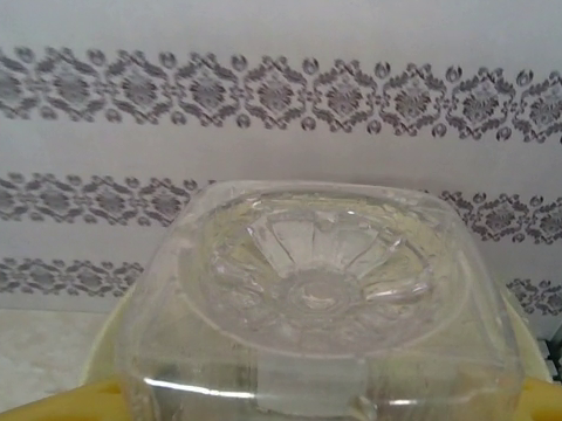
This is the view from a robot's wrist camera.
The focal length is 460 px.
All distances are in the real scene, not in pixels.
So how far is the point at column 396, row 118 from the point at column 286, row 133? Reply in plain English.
Straight-line distance, the point at column 396, row 118 to the point at column 286, row 133: 4.0 inches.
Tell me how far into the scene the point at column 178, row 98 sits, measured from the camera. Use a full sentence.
The depth at the point at column 178, row 98 is 16.3 inches.
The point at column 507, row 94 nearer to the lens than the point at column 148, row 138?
yep
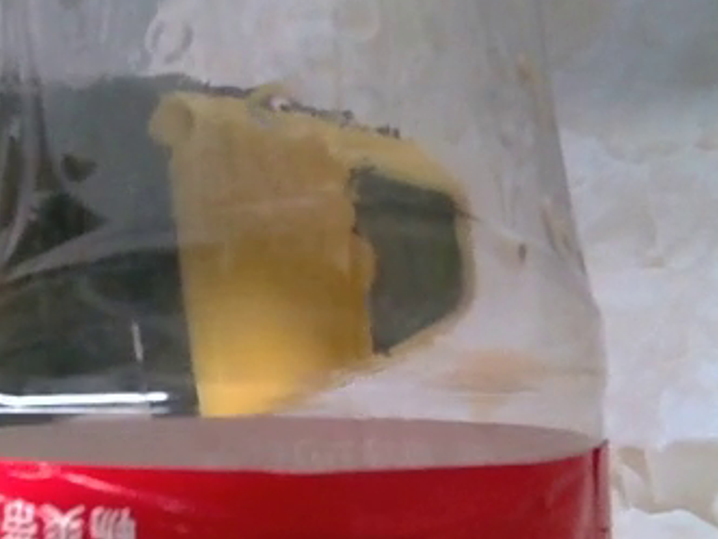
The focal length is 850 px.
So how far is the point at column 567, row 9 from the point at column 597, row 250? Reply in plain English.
Straight-line distance, the point at column 567, row 9 to the point at column 597, row 250: 4.5 inches.
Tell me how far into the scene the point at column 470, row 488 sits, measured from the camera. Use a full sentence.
The depth at the point at column 470, row 488 is 2.3 inches.
